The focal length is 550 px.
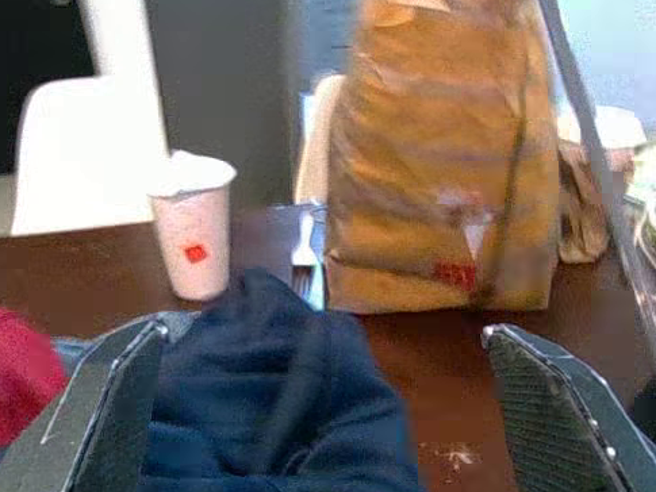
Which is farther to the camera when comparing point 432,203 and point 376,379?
point 432,203

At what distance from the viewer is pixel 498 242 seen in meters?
0.441

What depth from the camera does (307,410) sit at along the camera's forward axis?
169 millimetres

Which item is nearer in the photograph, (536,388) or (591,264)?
(536,388)

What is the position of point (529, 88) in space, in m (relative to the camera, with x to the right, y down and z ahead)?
(0.137, -0.107, 0.392)

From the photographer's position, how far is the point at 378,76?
404 millimetres

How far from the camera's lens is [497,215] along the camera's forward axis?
0.431 metres

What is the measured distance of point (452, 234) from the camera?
1.445 ft

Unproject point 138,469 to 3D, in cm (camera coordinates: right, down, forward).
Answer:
(-3.2, 3.7, 9.0)

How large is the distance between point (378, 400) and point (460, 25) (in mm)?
297

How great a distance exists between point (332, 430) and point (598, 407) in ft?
0.319

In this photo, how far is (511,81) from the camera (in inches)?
15.41

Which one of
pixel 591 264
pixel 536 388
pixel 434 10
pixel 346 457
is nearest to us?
pixel 536 388

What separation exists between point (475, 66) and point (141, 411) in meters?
0.359

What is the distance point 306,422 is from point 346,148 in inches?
11.72

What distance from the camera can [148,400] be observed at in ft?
0.317

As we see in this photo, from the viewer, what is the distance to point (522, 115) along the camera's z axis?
39.8cm

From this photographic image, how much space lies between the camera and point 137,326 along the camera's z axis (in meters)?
0.102

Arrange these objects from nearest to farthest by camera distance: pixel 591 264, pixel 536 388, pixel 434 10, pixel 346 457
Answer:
pixel 536 388 < pixel 346 457 < pixel 434 10 < pixel 591 264

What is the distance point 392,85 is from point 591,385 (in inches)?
13.55

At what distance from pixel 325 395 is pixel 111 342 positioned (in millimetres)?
90

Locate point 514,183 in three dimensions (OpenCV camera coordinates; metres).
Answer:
(0.136, -0.046, 0.419)
